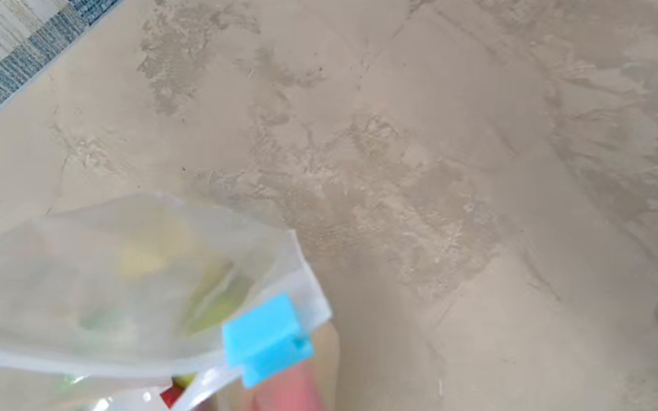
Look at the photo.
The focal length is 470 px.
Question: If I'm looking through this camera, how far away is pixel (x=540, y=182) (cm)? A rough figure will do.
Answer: 33 cm.

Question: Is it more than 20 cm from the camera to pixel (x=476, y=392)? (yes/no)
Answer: Yes.

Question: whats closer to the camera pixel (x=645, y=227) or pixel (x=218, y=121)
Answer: Pixel (x=645, y=227).

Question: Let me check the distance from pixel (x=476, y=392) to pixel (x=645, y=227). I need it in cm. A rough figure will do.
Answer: 14 cm.

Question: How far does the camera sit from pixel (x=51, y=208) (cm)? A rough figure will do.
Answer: 40 cm.

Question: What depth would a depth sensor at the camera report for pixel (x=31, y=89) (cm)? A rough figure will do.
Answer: 45 cm.

